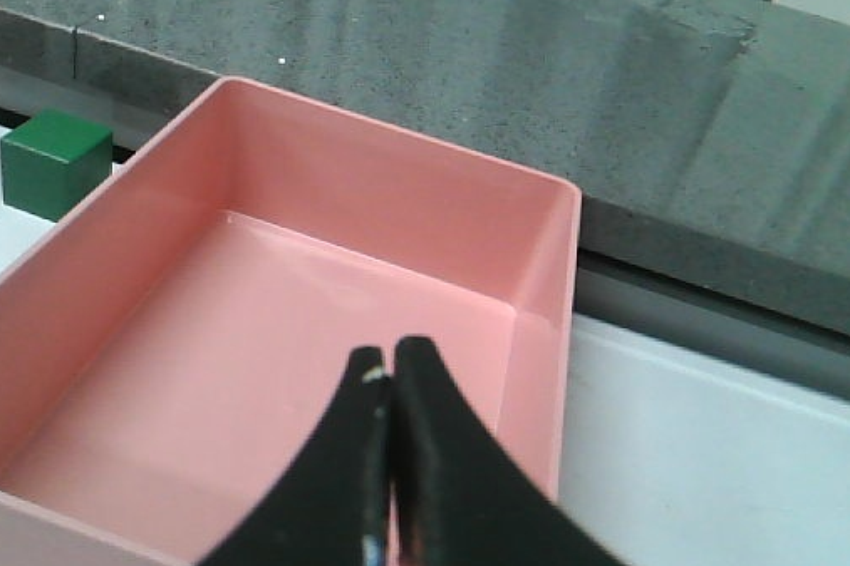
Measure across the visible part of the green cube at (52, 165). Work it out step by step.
Physical size ≈ 6.5 cm
Edge pixels: (37, 213), (68, 116)
Apparent size = √((68 − 37)² + (213 − 116)²) = 102 px
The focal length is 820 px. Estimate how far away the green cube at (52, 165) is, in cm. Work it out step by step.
Depth = focal length × physical size / apparent size = 820 × 6.5 / 102 = 52.3 cm
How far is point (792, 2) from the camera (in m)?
0.971
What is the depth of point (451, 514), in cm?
7.3
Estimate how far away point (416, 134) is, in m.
0.508
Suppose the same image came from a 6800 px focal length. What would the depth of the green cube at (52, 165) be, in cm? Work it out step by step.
Depth = focal length × physical size / apparent size = 6800 × 6.5 / 102 = 433.3 cm
